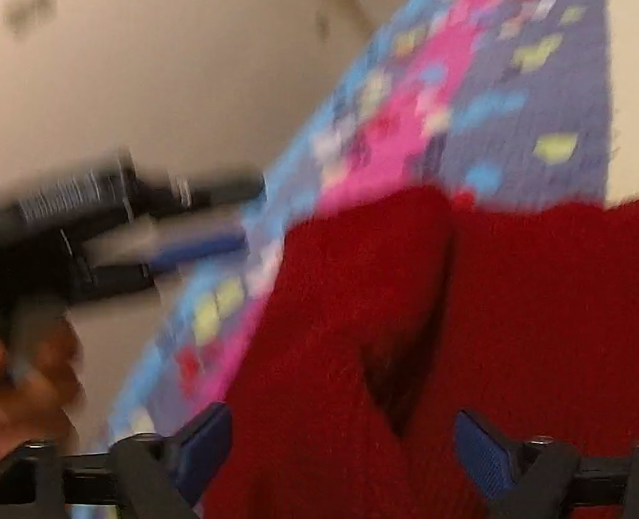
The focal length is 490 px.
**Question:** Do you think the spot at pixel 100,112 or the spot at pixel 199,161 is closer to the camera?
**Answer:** the spot at pixel 100,112

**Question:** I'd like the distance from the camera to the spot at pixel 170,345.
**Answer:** 50.7 centimetres

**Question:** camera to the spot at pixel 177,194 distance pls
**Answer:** 22.1 centimetres

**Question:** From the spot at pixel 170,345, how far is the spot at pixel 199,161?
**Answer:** 114.0 centimetres

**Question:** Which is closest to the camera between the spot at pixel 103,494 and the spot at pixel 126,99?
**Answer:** the spot at pixel 103,494

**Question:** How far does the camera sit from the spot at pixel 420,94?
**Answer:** 62.2 centimetres

